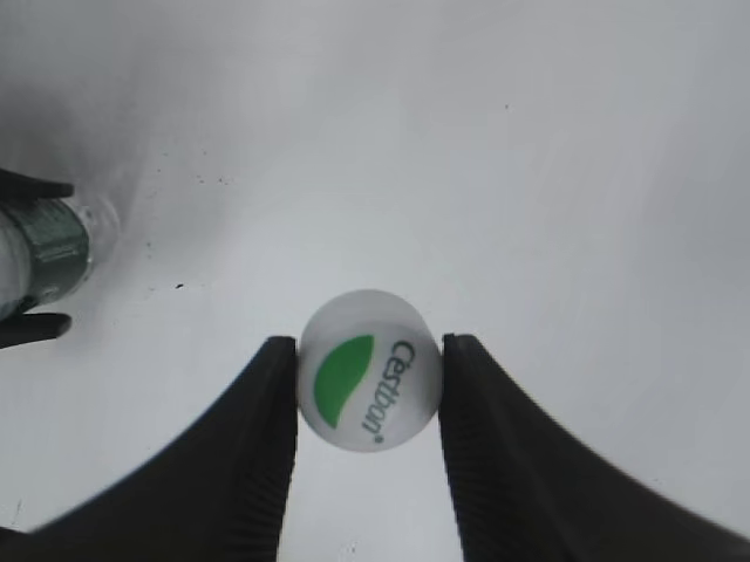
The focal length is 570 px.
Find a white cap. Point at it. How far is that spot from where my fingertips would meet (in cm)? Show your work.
Where the fingertips would meet: pixel (372, 380), depth ≈ 12.1 cm
White cap: pixel (369, 370), depth ≈ 10.9 cm
Ahead = object depth − fingertip depth = 10.9 − 12.1 = -1.2 cm
Right of the fingertips ≈ 0.0 cm
Down from the fingertips ≈ -0.4 cm
Straight-line distance = √(ahead² + right² + down²) = √((-1.2)² + 0.0² + (-0.4)²) = 1.3 cm
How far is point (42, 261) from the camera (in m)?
0.236
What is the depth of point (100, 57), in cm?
28.1
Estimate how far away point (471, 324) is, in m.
0.300
